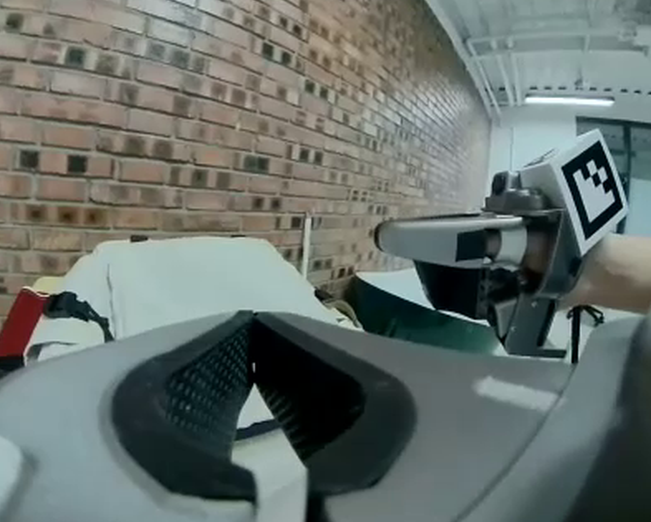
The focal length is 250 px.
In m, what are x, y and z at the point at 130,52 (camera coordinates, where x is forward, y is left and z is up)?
(0.305, 0.410, 0.448)

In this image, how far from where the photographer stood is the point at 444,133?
1.828 m

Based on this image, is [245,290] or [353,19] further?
[353,19]

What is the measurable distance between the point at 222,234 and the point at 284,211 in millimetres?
234

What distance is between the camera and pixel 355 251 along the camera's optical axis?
125.2 cm

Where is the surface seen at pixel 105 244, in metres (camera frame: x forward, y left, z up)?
(0.277, 0.316, 0.006)

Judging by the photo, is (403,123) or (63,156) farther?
(403,123)

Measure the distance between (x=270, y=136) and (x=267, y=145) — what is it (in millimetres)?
29

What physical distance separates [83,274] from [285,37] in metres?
0.841

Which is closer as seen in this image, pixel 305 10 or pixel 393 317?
pixel 305 10

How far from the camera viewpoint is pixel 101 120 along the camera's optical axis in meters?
0.330

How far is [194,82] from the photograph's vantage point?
1.469 feet

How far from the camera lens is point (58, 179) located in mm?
311

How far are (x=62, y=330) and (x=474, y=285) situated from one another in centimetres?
37.3

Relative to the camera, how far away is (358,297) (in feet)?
4.174

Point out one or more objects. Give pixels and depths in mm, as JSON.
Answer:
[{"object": "bag", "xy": [179, 265], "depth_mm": 292}]

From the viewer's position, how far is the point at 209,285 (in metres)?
0.289

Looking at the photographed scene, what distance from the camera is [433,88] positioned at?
150.7cm
